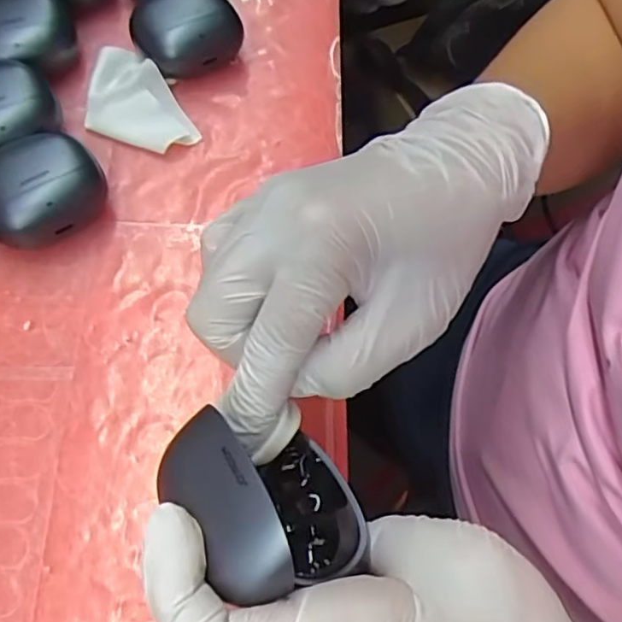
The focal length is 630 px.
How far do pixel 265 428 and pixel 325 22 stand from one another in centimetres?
28.0

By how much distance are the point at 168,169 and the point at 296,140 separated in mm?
70

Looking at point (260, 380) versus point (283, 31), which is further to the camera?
point (283, 31)

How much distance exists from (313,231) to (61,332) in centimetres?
15.7

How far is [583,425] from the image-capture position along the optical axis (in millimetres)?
282

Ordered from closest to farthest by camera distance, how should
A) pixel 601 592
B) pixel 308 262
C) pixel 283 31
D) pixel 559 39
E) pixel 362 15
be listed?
pixel 308 262
pixel 601 592
pixel 559 39
pixel 283 31
pixel 362 15

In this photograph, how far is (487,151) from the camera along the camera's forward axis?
0.719ft

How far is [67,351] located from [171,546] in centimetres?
14.3

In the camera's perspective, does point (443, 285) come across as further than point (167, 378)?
No

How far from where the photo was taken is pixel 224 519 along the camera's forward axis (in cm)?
17.4

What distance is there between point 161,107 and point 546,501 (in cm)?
27.6

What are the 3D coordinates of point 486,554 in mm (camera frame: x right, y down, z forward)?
(50, 69, 182)

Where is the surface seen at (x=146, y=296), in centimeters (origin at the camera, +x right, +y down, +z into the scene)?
(-7.7, -0.7, 29.6)

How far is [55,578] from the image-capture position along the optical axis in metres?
0.241

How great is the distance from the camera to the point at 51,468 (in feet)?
0.846

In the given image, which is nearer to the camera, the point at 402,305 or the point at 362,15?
the point at 402,305

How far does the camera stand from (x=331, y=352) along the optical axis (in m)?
0.199

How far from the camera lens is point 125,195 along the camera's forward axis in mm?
320

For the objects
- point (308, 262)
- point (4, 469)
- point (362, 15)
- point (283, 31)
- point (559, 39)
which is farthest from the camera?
point (362, 15)

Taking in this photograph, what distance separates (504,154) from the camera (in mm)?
221

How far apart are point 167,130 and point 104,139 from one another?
0.113 feet

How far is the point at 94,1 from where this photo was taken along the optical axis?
370 millimetres

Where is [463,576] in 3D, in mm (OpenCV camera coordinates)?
(42, 73, 175)
